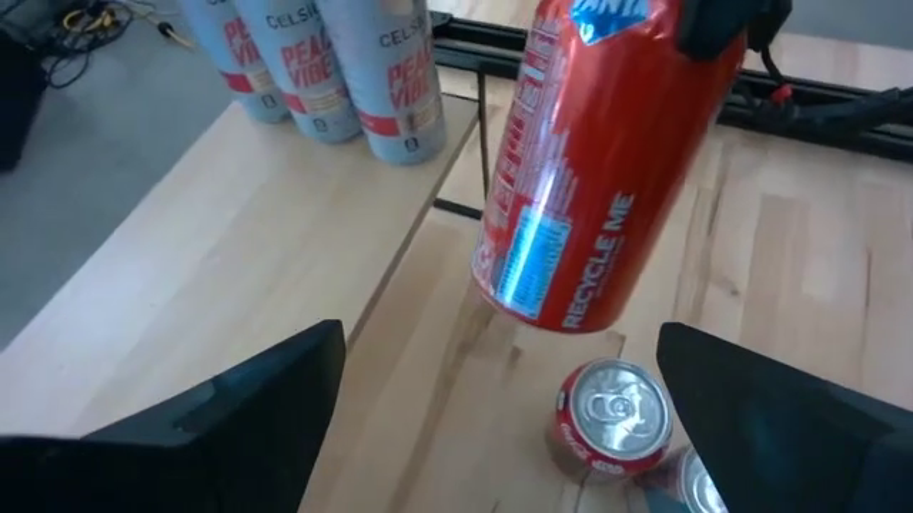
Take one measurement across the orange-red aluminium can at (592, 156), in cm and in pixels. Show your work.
True size: about 6.1 cm
Endpoints: (509, 116), (675, 196)
Apparent size = sqrt((675 - 509)^2 + (196 - 116)^2) = 184 px
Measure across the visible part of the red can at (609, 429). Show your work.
True size: about 6.5 cm
Endpoints: (609, 359), (609, 479)
Apparent size = 479 - 359 = 120 px
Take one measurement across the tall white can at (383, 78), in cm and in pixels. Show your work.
True size: about 5.2 cm
Endpoints: (348, 84), (435, 71)
Apparent size = sqrt((435 - 348)^2 + (84 - 71)^2) = 88 px
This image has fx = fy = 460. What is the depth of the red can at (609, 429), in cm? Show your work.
Distance = focal length * true size / apparent size = 460 * 6.5 / 120 = 24.9 cm
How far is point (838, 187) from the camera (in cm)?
45.2
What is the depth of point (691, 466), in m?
0.226
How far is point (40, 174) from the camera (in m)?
1.775
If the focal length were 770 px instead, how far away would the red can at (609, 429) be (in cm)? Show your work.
Distance = focal length * true size / apparent size = 770 * 6.5 / 120 = 41.7 cm
